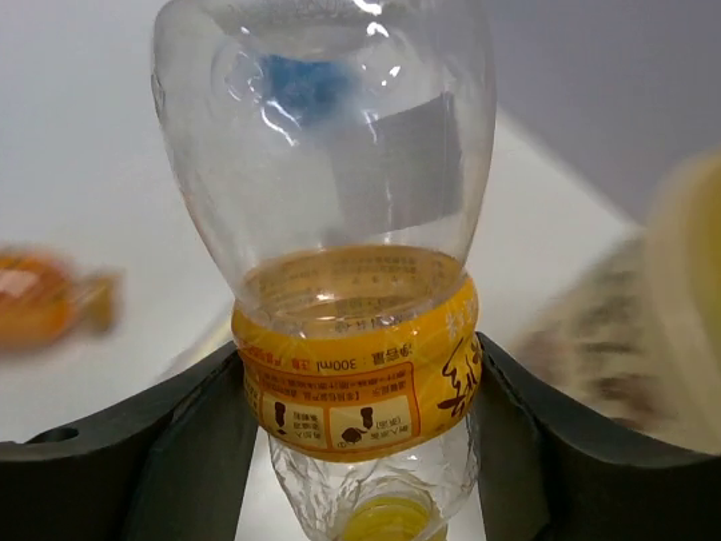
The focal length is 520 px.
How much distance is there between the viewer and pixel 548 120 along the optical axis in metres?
0.579

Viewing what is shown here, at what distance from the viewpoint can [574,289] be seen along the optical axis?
359 mm

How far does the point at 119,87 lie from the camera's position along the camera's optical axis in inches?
19.80

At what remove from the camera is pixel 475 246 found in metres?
0.515

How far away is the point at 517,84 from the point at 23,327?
52.0 centimetres

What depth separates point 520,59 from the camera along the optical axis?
1.838 feet

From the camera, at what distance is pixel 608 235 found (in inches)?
22.15

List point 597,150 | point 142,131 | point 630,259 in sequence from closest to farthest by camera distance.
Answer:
point 630,259 < point 142,131 < point 597,150

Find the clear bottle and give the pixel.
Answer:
(354, 406)

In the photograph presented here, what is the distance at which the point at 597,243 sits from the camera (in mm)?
554

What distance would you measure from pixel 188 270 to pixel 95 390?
0.373ft

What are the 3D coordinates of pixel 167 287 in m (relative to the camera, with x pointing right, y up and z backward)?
(-0.153, -0.014, -0.424)

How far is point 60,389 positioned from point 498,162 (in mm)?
462

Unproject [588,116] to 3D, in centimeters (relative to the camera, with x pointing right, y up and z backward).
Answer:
(24.2, 16.3, -54.5)

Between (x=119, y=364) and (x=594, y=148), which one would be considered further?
(x=594, y=148)

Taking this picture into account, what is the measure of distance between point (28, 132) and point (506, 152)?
1.523ft

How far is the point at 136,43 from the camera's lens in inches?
20.94

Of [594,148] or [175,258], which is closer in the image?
[175,258]
